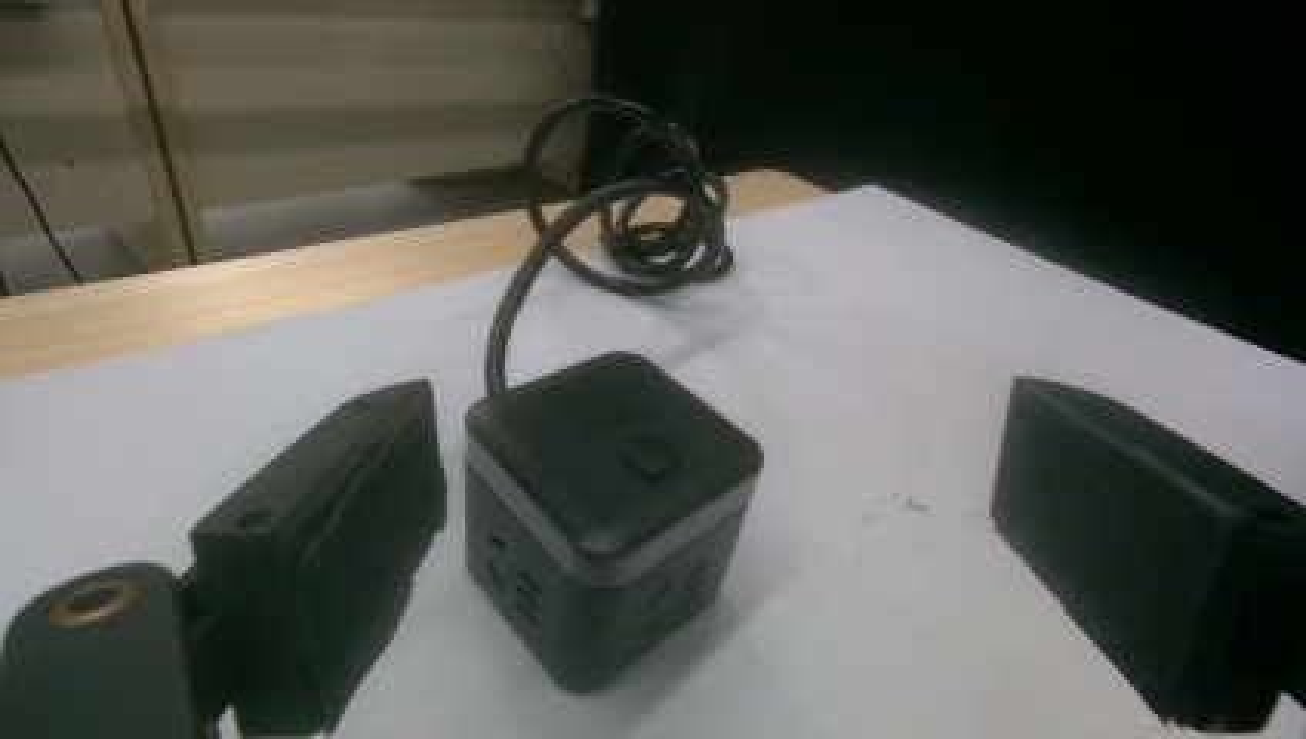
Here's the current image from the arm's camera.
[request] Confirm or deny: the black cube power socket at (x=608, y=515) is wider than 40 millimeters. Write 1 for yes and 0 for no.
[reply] 1
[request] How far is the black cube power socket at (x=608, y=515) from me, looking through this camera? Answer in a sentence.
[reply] The depth is 147 millimeters.
